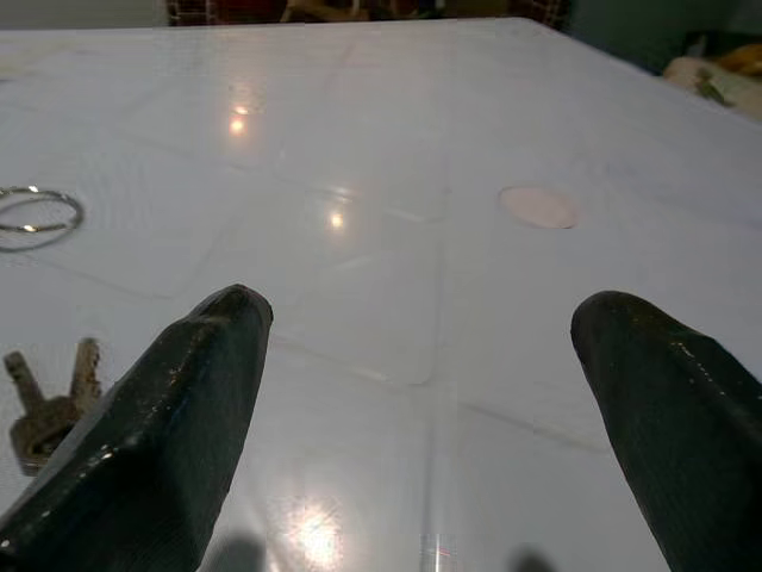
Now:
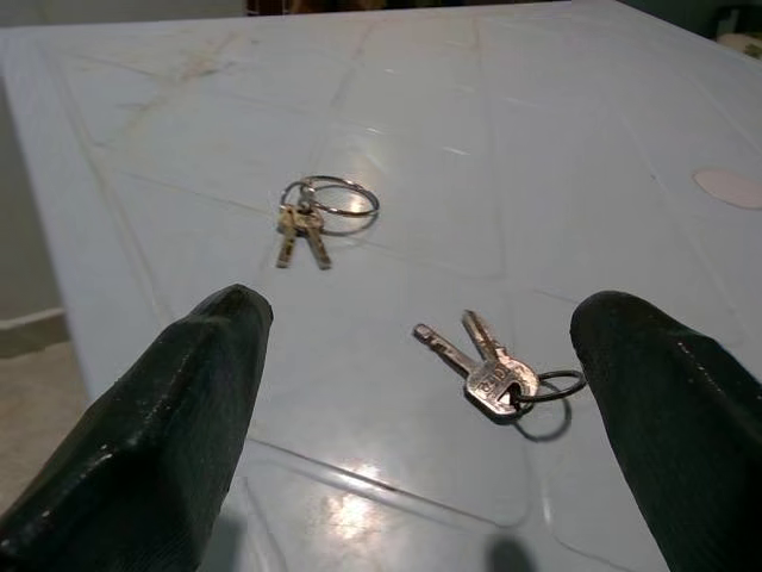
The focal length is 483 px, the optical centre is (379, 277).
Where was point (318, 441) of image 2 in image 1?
out of view
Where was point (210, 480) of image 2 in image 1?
on the gripper
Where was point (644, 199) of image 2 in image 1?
[422, 216]
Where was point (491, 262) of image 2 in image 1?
[172, 283]
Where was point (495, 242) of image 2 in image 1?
[195, 260]
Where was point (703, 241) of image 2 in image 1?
[461, 262]
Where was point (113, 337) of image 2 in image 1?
out of view
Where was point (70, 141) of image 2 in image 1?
out of view
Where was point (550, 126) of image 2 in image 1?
[363, 139]
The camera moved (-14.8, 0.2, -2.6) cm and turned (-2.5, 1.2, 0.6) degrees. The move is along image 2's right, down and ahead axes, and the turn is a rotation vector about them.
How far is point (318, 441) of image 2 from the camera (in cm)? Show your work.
Match in image 1: out of view, so can't triangulate
Depth by eye ≈ 15.4 cm
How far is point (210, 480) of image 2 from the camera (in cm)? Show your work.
Match in image 1: it moves with the camera, so can't triangulate
Depth by eye ≈ 7.2 cm
